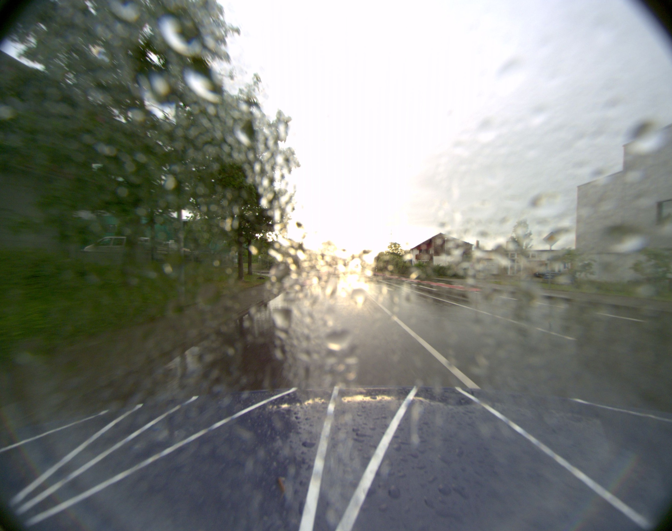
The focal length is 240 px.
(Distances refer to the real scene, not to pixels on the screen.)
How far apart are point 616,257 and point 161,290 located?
35.7 m

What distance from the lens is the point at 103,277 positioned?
28.4 feet

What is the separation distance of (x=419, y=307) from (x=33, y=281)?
1063 centimetres

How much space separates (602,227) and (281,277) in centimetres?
3210

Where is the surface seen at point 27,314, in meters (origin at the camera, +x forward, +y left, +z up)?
(4.65, 6.10, -0.90)

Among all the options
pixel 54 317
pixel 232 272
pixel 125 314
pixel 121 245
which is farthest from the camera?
pixel 232 272

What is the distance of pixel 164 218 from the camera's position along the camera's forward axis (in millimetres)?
6116

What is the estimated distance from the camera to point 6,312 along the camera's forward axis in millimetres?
4391

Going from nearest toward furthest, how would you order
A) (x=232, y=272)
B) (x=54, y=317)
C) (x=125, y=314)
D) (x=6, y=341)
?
(x=6, y=341) → (x=54, y=317) → (x=125, y=314) → (x=232, y=272)

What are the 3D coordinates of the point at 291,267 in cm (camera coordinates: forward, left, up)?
(4847, 945, 13)

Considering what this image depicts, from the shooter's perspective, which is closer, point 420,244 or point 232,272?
point 232,272

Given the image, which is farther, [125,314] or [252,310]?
[252,310]

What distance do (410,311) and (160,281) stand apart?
10734 mm

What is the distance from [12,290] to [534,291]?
61.8 ft

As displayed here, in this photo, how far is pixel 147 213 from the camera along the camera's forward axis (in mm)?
6151

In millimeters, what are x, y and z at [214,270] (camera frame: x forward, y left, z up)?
(17957, 9335, -169)

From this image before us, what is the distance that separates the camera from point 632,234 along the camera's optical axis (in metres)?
16.1

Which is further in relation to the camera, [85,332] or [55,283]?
[55,283]

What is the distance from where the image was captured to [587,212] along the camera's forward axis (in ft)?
81.8

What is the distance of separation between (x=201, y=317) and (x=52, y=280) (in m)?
3.41

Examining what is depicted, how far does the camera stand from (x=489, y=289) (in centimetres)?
1444

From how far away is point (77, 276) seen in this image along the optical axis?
6.71 metres

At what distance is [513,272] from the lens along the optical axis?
46.2 meters
